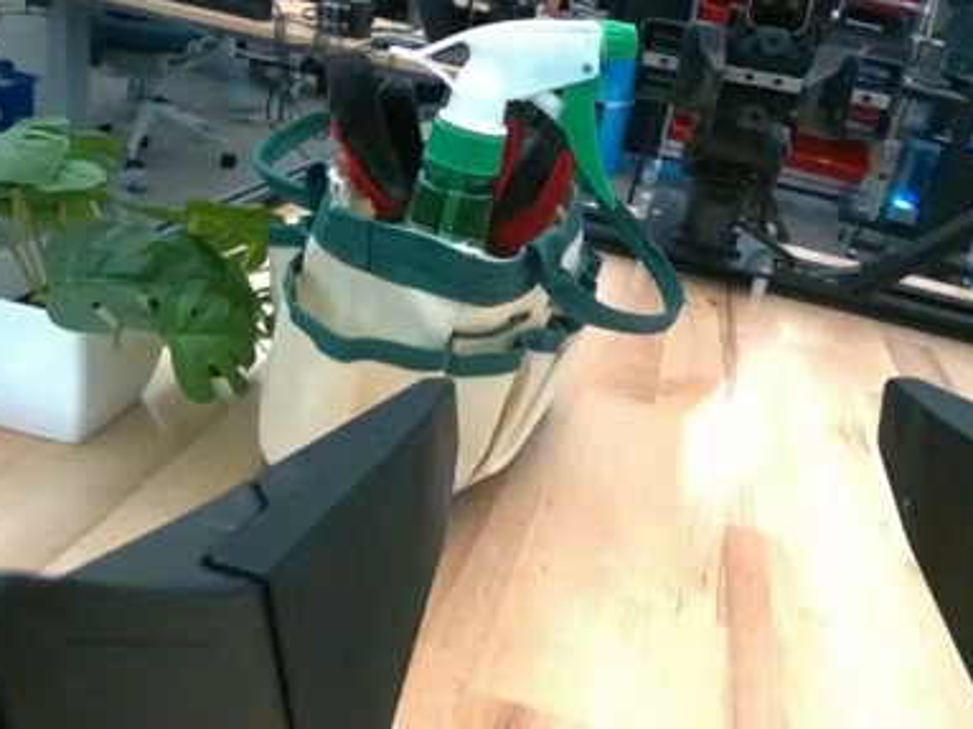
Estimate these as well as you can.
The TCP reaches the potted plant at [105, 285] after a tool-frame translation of 200mm left, 53mm down and 195mm forward.
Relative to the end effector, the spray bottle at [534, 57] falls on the left.
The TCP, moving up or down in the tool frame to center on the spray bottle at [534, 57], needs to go 28mm up.
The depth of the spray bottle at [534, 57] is 316mm.
